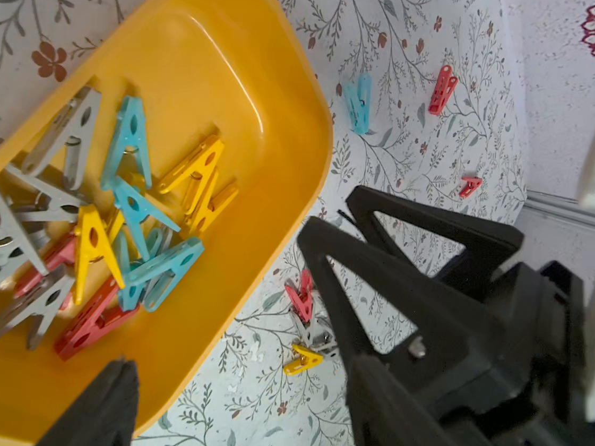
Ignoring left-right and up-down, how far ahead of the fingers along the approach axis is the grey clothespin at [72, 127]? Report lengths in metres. ~0.12 m
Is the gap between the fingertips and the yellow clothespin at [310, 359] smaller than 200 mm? nope
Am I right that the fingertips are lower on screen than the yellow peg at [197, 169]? yep
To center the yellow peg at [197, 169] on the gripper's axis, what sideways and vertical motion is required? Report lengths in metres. left: 0.04 m; down: 0.02 m
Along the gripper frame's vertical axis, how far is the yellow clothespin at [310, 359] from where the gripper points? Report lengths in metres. down: 0.27 m
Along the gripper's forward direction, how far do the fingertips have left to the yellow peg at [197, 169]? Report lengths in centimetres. ~16 cm
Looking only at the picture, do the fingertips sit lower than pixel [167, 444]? nope
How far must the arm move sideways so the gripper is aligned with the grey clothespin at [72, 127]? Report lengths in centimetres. left: 10 cm
